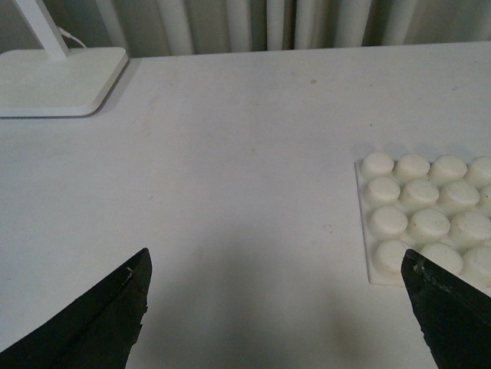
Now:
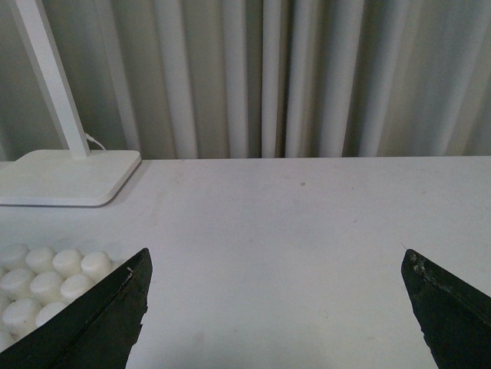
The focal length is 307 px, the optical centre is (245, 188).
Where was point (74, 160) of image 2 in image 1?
[52, 62]
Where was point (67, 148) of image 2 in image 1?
[41, 48]
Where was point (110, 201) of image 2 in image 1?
[98, 109]
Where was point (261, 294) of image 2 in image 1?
[263, 209]
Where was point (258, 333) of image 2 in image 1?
[260, 249]
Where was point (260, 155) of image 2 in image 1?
[265, 45]
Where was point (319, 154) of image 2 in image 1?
[335, 43]
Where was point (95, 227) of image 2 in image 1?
[85, 140]
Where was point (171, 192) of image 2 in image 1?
[164, 96]
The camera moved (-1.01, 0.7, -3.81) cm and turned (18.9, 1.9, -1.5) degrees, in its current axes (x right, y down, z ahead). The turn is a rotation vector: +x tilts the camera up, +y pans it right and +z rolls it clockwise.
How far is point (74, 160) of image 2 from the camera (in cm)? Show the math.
Match in image 1: (52, 62)
Lens distortion: small
With the camera's turn undone = (52, 62) rotated by (-18.9, -1.9, 1.5) degrees = (55, 164)
Parallax in x = 55 - 74 = -19 px
Pixels from centre = 55 - 245 = -190 px
Depth = (focal length × move right - pixels from centre × move ahead) / parallax = (307 × (-1.01) - (-190) × (-3.81)) / (-19) = (-310.07 - 723.9) / (-19) = -1033.97 / (-19) = 54.4 cm
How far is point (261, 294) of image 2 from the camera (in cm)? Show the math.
Match in image 1: (263, 209)
Lens distortion: small
With the camera's turn undone = (263, 209) rotated by (-18.9, -1.9, 1.5) degrees = (252, 317)
Parallax in y = 317 - 294 = 23 px
Pixels from centre = 317 - 188 = 129 px
Depth = (focal length × move down - pixels from centre × move ahead) / parallax = (307 × 0.7 - 129 × (-3.81)) / 23 = (214.9 - (-491.49)) / 23 = 706.39 / 23 = 30.7 cm
